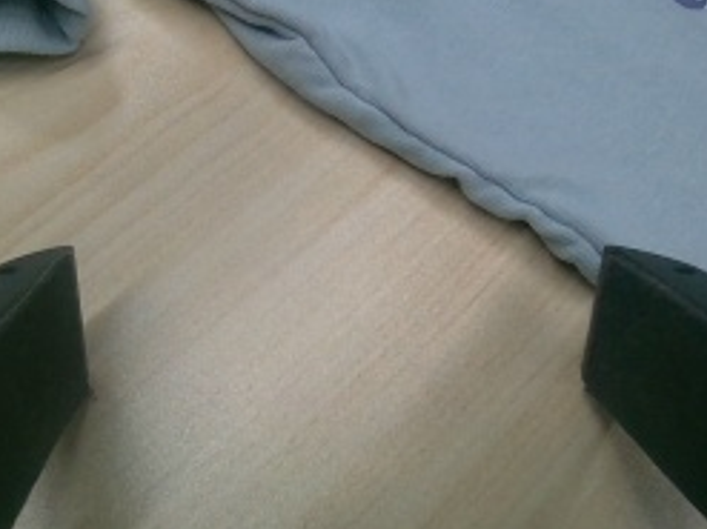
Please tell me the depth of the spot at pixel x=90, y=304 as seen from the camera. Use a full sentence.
The camera is separated from the spot at pixel x=90, y=304 by 103 millimetres.
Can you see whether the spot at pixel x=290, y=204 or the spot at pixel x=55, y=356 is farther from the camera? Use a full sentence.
Looking at the spot at pixel x=290, y=204 and the spot at pixel x=55, y=356, the one further back is the spot at pixel x=290, y=204.
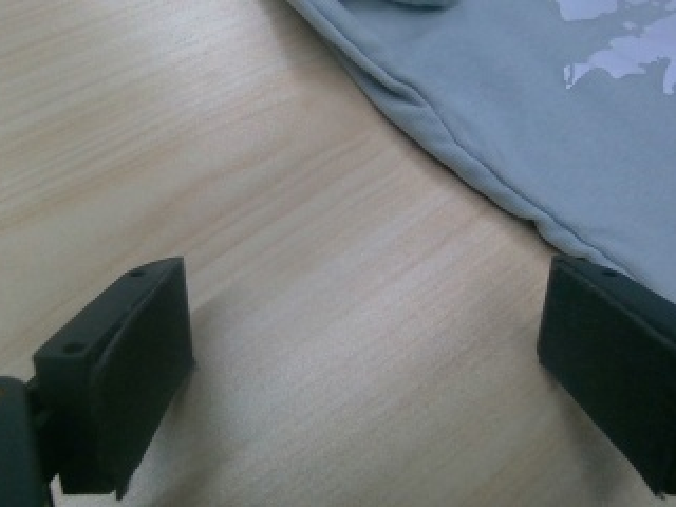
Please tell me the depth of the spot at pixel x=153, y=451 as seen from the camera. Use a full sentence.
The camera is separated from the spot at pixel x=153, y=451 by 91 millimetres.
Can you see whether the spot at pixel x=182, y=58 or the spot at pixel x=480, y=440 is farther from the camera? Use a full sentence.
Looking at the spot at pixel x=182, y=58 and the spot at pixel x=480, y=440, the one further back is the spot at pixel x=182, y=58.
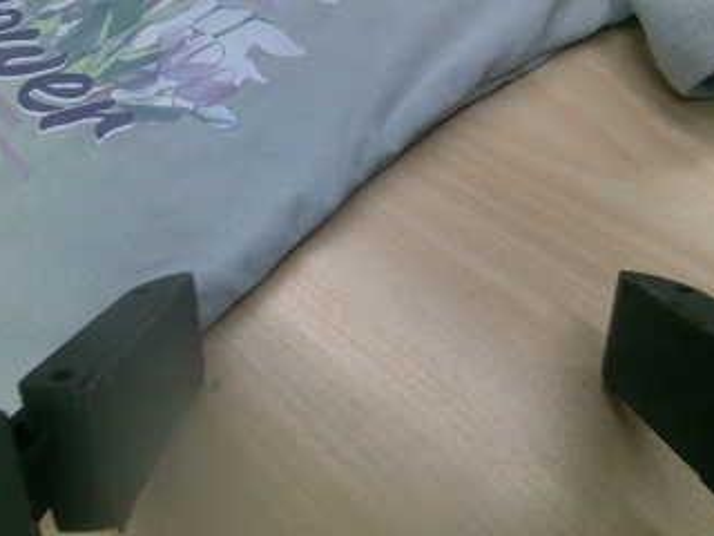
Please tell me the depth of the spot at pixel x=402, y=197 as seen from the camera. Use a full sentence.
The camera is separated from the spot at pixel x=402, y=197 by 120 millimetres.
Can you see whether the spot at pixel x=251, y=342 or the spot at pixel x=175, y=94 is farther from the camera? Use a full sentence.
Looking at the spot at pixel x=251, y=342 and the spot at pixel x=175, y=94, the one further back is the spot at pixel x=175, y=94.
